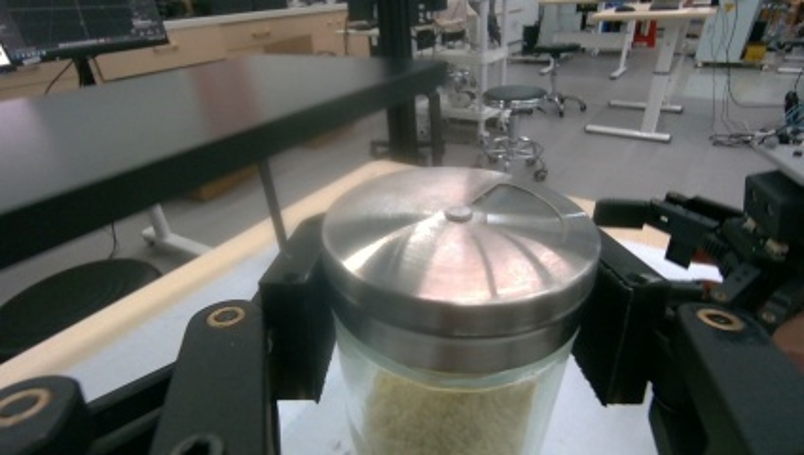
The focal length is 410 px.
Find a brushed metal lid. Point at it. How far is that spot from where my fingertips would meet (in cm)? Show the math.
Where the fingertips would meet: at (437, 255), depth: about 11.4 cm
Brushed metal lid: at (461, 249), depth: about 7.3 cm
Ahead = object depth - fingertip depth = 7.3 - 11.4 = -4.1 cm
Right of the fingertips: about 0.1 cm
Down from the fingertips: about -0.4 cm
Straight-line distance = sqrt(ahead^2 + right^2 + down^2) = sqrt((-4.1)^2 + 0.1^2 + (-0.4)^2) = 4.1 cm
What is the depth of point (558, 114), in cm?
305.1
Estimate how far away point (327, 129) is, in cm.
19.5
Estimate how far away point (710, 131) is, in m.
2.574
